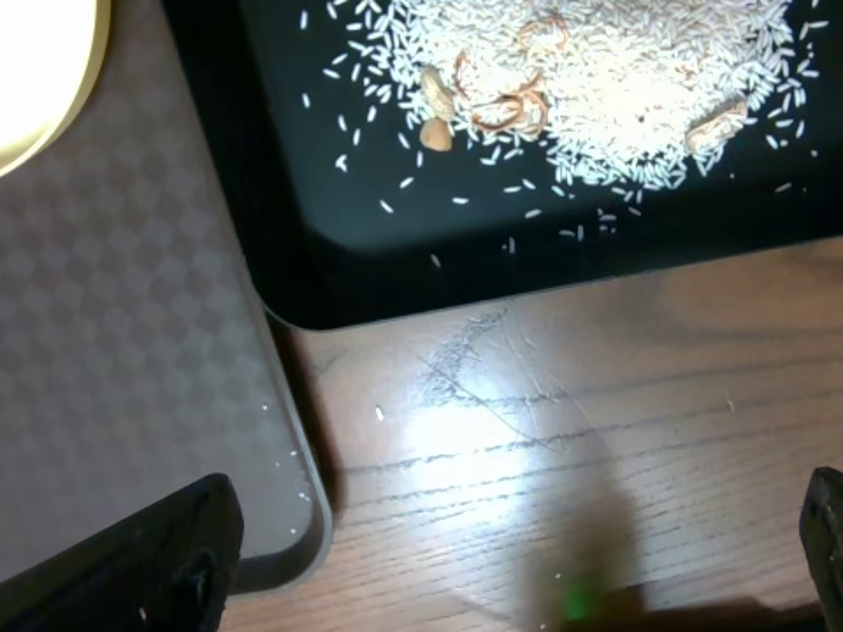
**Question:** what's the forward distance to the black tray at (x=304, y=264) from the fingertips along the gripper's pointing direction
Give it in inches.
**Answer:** 6.5

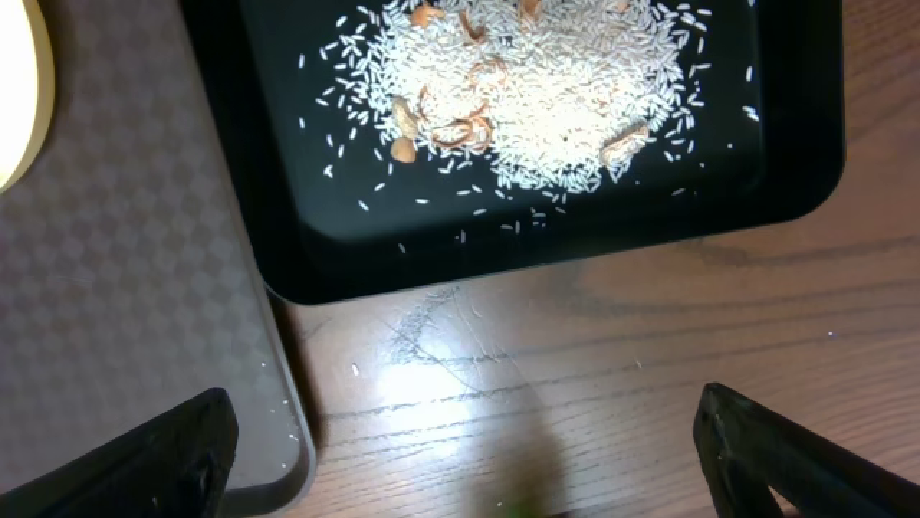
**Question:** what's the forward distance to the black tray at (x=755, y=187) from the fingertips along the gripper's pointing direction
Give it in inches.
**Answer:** 6.5

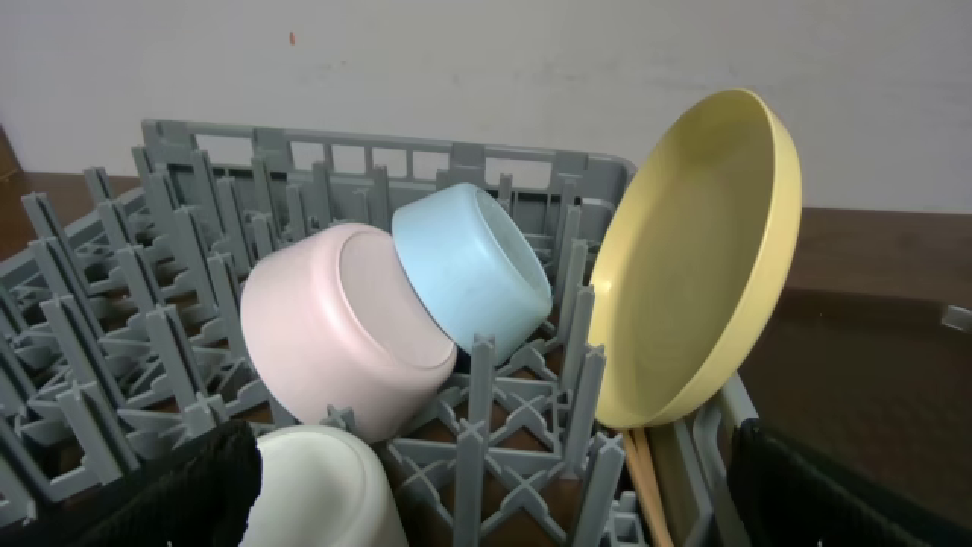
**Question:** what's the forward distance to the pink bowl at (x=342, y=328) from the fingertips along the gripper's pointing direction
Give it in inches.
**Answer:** 4.7

